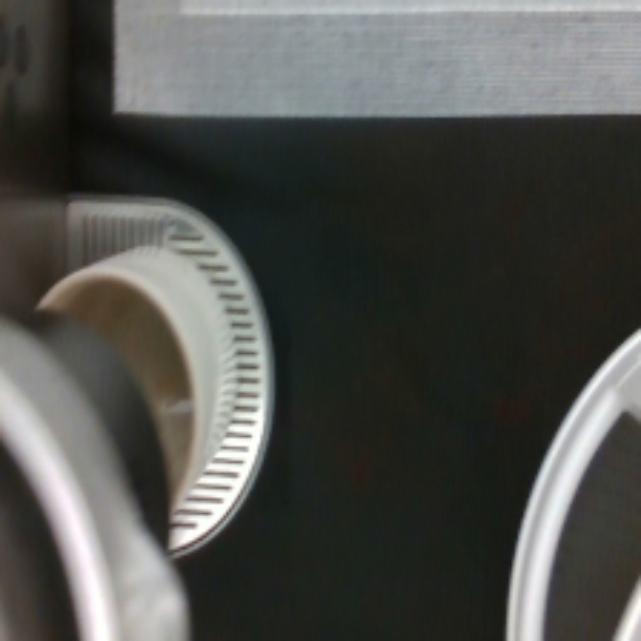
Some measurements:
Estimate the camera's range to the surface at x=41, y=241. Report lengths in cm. About 39.8 cm
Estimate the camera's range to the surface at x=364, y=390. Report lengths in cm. About 45.6 cm
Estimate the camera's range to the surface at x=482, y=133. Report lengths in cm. About 44.0 cm
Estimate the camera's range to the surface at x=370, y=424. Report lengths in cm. About 45.7 cm
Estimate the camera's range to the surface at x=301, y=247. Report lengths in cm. About 44.9 cm
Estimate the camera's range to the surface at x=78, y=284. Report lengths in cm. About 34.7 cm
